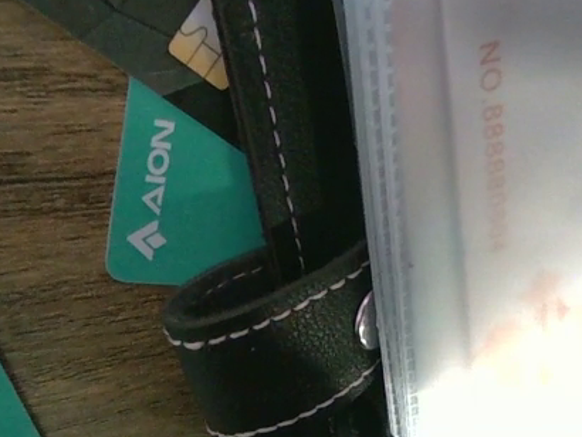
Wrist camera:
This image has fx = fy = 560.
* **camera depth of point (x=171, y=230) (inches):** 2.9
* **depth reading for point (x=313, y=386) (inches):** 2.9
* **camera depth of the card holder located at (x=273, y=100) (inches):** 2.6
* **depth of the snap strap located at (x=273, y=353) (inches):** 2.8
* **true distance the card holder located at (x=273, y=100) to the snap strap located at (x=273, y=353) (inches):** 1.2
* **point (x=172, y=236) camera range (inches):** 3.0
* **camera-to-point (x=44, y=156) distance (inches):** 2.6
